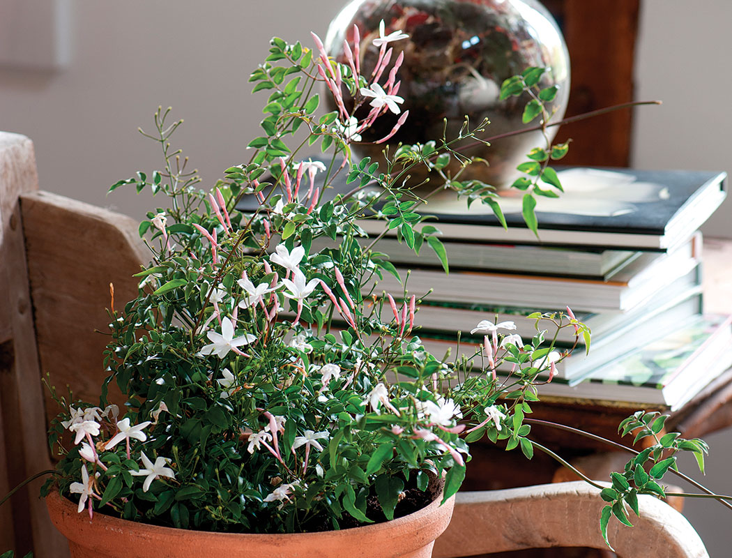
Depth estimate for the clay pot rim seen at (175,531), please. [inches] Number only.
27.1

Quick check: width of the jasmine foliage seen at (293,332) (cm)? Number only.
31.0

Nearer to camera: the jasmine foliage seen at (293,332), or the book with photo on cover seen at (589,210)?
jasmine foliage

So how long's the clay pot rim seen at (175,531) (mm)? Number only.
223

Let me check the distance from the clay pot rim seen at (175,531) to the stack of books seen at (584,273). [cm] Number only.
42.8

